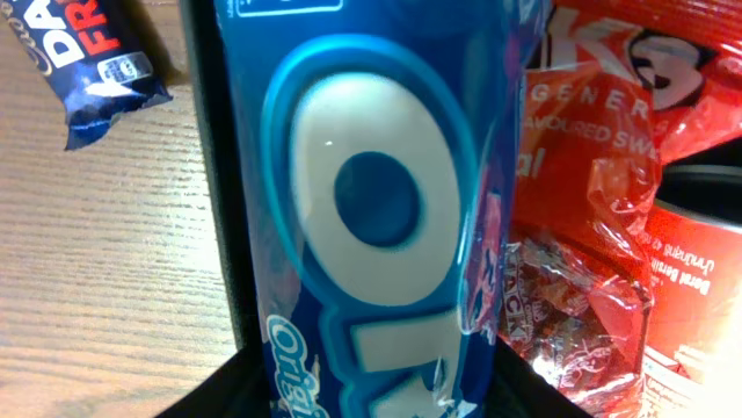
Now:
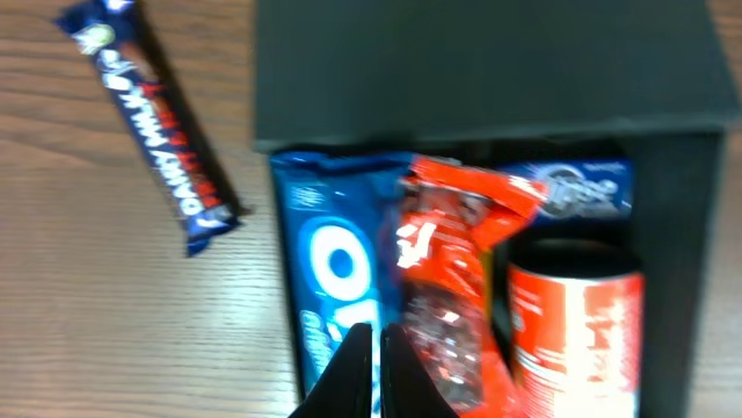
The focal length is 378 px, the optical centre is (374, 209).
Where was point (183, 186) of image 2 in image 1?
[39, 3]
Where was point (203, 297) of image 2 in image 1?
[117, 219]
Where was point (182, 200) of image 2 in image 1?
[42, 34]
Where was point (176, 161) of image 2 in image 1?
out of view
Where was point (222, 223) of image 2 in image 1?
[128, 91]
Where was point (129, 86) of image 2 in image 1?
out of view
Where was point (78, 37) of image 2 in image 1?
out of view
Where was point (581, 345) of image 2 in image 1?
out of view
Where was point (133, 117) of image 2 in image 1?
out of view
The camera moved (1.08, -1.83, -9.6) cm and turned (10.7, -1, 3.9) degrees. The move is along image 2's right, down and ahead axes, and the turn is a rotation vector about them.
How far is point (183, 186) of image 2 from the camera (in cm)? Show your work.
Same point in image 1: (39, 3)
Lens distortion: small
Corrected for the turn = (39, 3) rotated by (-10.7, 1, -3.9) degrees = (64, 109)
Disparity in x = 64 - 183 = -119 px
Pixels from centre = 64 - 374 = -310 px
Depth = (focal length · move right - pixels from centre · move ahead) / disparity = (378 · 1.08 - (-310) · (-9.6)) / (-119) = (408.24 - 2976) / (-119) = -2567.76 / (-119) = 21.6 cm
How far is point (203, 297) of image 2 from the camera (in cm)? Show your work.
Same point in image 1: (117, 219)
Lens distortion: small
Corrected for the turn = (117, 219) rotated by (-10.7, 1, -3.9) degrees = (123, 308)
Disparity in x = 123 - 203 = -80 px
Pixels from centre = 123 - 374 = -251 px
Depth = (focal length · move right - pixels from centre · move ahead) / disparity = (378 · 1.08 - (-251) · (-9.6)) / (-80) = (408.24 - 2409.6) / (-80) = -2001.36 / (-80) = 25.0 cm
